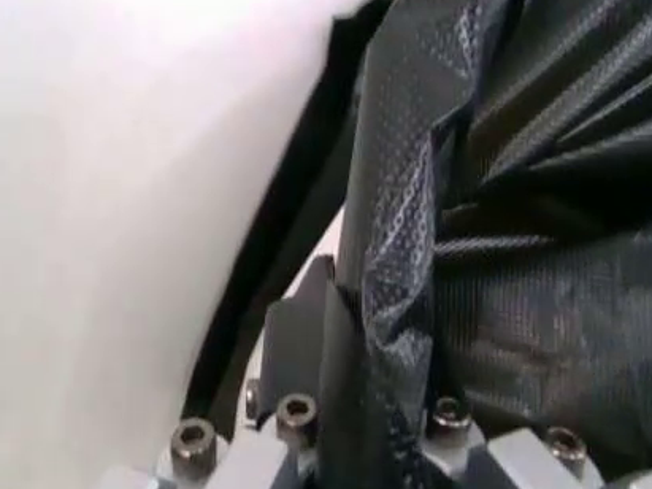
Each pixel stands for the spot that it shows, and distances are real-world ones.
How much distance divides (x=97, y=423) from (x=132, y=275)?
118 millimetres

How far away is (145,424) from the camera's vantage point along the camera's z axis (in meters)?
0.41

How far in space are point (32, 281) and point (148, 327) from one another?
8.1 centimetres

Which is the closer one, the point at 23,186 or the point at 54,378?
the point at 23,186

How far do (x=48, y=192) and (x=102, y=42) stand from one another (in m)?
0.08

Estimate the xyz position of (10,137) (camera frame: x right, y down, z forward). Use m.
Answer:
(-0.176, -0.045, 0.280)

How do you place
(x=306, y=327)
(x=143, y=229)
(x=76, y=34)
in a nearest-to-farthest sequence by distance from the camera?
(x=306, y=327)
(x=76, y=34)
(x=143, y=229)

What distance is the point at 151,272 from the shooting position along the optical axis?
0.35 metres

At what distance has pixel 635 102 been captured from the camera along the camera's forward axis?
0.14 m

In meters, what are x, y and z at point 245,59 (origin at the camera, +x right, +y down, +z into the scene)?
(-0.047, -0.079, 0.301)

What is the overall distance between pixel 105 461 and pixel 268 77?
0.936 ft

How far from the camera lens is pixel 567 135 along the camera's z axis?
138mm

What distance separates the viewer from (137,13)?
10.73 inches

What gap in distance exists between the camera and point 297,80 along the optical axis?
0.32 metres

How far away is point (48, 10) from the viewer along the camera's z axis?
0.26 m

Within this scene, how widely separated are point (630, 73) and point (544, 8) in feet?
0.08

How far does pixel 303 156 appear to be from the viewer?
32.2 centimetres

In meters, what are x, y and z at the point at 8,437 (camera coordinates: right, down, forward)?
(-0.246, 0.112, 0.380)

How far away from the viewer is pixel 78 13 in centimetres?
26.4

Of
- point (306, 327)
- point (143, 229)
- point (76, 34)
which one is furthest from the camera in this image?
point (143, 229)

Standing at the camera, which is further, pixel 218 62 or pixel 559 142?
pixel 218 62

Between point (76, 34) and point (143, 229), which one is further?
point (143, 229)

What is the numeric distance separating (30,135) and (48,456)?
21.9cm
